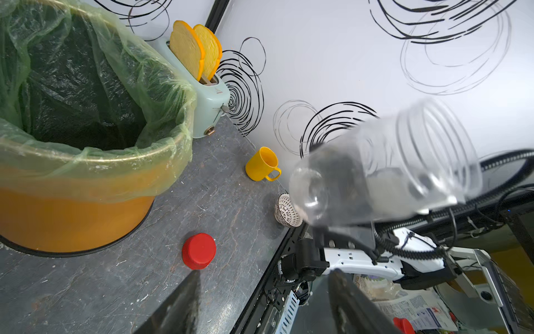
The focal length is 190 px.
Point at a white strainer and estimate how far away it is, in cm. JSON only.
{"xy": [286, 211], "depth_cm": 63.2}
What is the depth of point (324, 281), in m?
0.64
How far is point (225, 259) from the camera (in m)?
0.47
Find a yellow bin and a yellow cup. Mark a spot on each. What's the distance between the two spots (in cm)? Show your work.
Yellow bin: pixel (72, 220), depth ≈ 23.3 cm
Yellow cup: pixel (261, 164), depth ≈ 61.4 cm
Difference in the image plane ≈ 24.0 cm
Depth difference = 61.4 - 23.3 = 38.1 cm
Straight-line distance = sqrt(difference in the image plane^2 + depth difference^2) = sqrt(24.0^2 + 38.1^2) = 45.0 cm
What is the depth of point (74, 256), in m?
0.31
